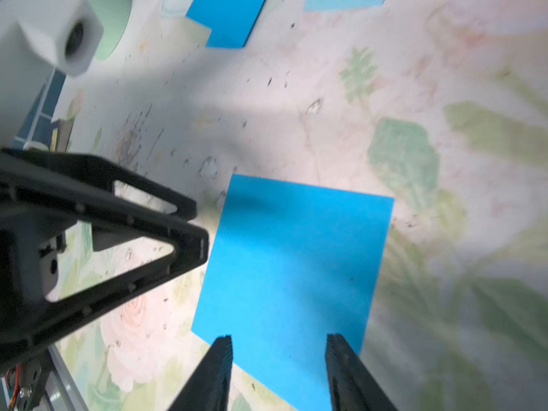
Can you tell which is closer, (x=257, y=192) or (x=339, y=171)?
(x=339, y=171)

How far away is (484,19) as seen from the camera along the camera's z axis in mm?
120

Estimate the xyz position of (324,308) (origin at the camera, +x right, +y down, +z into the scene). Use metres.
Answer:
(0.028, 0.054, 0.129)

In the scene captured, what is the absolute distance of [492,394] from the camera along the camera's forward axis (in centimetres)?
9.0

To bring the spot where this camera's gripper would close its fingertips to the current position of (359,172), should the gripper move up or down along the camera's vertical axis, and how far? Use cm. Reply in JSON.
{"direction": "up", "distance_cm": 7.2}

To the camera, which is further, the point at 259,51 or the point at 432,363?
the point at 259,51

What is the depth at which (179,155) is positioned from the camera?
0.225 metres

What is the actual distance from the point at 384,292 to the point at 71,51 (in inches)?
7.01

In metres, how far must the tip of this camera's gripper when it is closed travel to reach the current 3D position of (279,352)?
0.052

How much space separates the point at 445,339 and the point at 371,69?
141mm

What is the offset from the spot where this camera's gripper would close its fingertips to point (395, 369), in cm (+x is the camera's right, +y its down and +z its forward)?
(5.8, 1.9, 1.4)

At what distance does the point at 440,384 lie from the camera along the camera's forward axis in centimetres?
9.9

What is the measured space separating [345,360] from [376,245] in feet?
0.202

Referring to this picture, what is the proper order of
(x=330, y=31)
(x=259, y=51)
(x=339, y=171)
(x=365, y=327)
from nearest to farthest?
(x=365, y=327) → (x=339, y=171) → (x=330, y=31) → (x=259, y=51)

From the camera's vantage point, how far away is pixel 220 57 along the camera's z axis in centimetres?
22.3

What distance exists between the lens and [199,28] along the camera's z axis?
0.827 feet

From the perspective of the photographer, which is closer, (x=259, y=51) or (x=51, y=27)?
(x=51, y=27)

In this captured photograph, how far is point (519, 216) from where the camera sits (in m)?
0.098

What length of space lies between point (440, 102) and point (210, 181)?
6.34 inches

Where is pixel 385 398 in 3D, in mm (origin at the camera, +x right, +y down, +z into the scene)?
(31, 51, 64)

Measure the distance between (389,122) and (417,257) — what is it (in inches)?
2.79

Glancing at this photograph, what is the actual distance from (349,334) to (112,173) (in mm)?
172

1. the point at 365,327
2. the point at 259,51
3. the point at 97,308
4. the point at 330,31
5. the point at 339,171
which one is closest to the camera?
the point at 97,308

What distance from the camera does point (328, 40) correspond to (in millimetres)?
164

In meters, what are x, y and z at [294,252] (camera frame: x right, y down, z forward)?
(0.013, 0.028, 0.145)

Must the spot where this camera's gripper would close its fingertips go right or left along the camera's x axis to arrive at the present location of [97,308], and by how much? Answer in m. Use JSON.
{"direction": "left", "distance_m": 0.067}

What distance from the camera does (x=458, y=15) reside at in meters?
0.126
